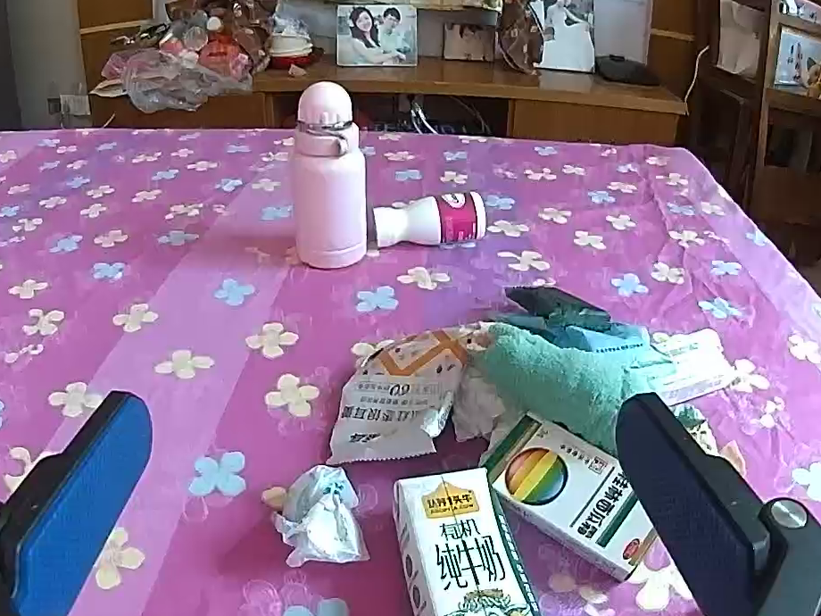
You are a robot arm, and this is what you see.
Range to the small bottle at pixel 452,217? Answer in inches. Answer in a sentence.
Answer:
It's 20.8 inches away.
Before the grasp: does the pink flask at pixel 328,164 fit within a 1 inch grip aperture?
Answer:
no
Range to the pink flask at pixel 328,164? Answer in inches. Tell me briefly.
Answer:
Around 18.4 inches.
how long the pink flask at pixel 328,164 in real life
Answer in inches. Tell me briefly.
Answer:
6.7 inches end to end.
Tell me the distance between the pink flask at pixel 328,164 and the milk carton at pixel 472,600. Answer in inches. Tell me briefly.
Answer:
Roughly 14.1 inches.
